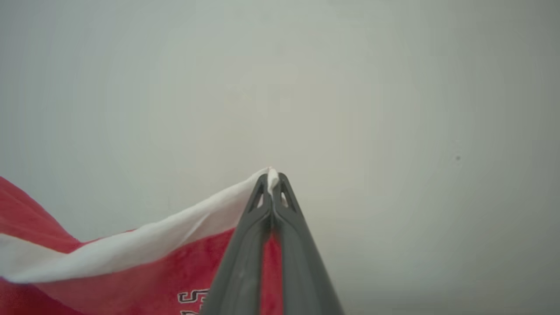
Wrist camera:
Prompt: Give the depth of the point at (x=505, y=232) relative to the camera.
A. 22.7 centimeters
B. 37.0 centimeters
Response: B.

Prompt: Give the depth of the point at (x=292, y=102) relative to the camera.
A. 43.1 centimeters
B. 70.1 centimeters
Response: A.

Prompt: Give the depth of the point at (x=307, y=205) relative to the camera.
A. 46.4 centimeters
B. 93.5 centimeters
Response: A.

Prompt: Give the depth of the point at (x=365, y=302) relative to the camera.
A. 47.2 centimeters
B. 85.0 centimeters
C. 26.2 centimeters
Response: A.

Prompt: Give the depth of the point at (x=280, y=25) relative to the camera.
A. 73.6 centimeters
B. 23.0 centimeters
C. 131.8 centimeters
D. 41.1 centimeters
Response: D.

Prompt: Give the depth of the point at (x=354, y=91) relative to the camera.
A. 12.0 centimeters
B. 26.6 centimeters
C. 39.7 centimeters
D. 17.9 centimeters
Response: C.

